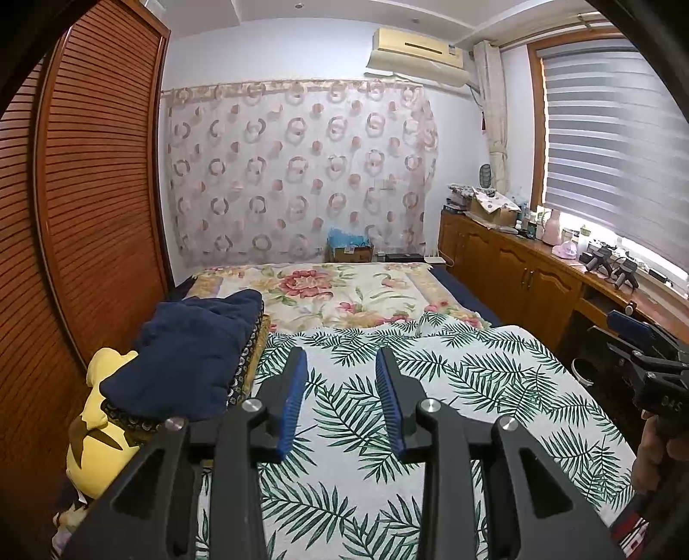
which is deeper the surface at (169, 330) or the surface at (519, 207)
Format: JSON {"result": "surface at (519, 207)"}
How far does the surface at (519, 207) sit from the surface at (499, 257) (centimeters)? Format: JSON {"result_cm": 45}
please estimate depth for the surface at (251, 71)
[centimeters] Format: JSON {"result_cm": 142}
